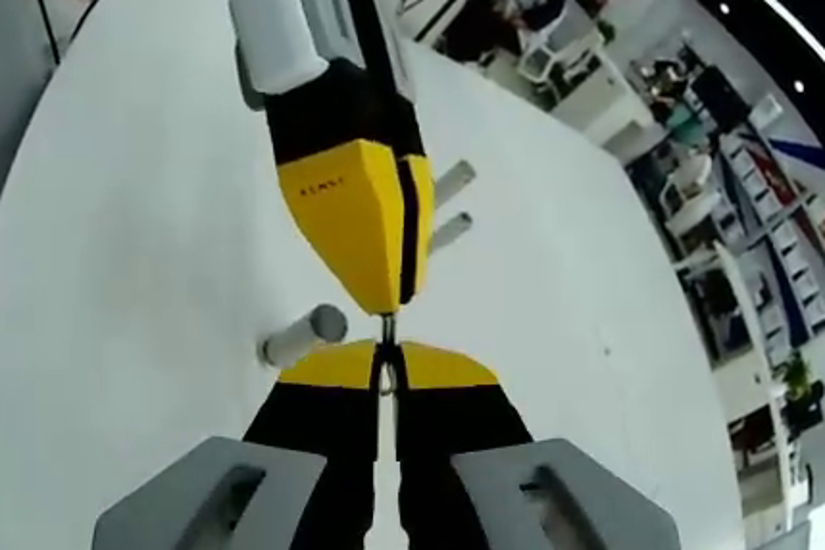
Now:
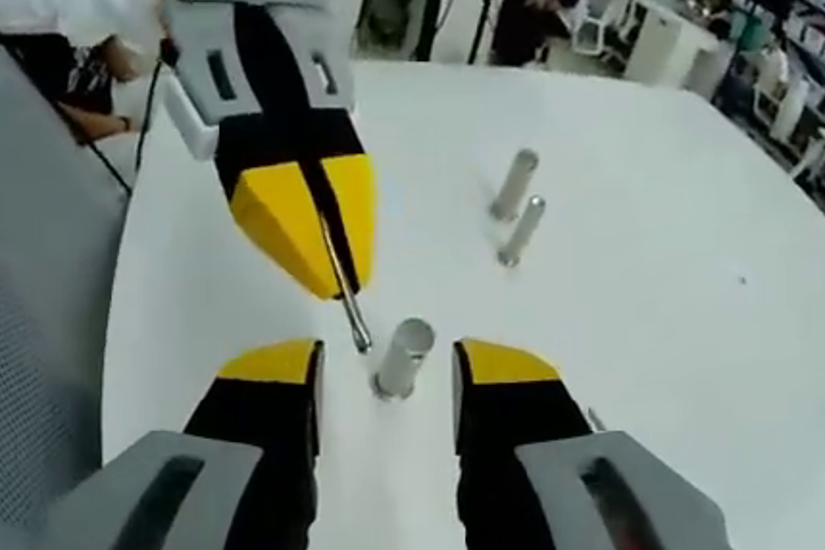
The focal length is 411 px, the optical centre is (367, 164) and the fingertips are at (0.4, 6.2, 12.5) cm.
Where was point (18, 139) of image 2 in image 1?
out of view
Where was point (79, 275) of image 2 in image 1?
out of view
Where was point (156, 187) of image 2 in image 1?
[86, 65]
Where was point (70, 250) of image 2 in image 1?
out of view
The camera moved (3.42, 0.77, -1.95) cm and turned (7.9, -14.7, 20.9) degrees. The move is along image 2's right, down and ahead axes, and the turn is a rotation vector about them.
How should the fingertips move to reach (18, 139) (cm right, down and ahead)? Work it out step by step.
In image 1: out of view, so can't triangulate
Depth: about 19.2 cm
Right of the camera: about -22.4 cm
Down from the camera: about -1.6 cm
Offset = (right, down, depth) - fingertips = (-22.4, -1.6, 19.2) - (0.4, 6.2, 12.5) = (-22.8, -7.8, 6.7) cm
Between the fingers? no
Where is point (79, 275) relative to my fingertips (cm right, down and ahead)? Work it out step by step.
In image 1: out of view, so can't triangulate
Depth: about 22.3 cm
Right of the camera: about -19.7 cm
Down from the camera: about 7.6 cm
Offset = (right, down, depth) - fingertips = (-19.7, 7.6, 22.3) - (0.4, 6.2, 12.5) = (-20.1, 1.4, 9.8) cm
Between the fingers? no
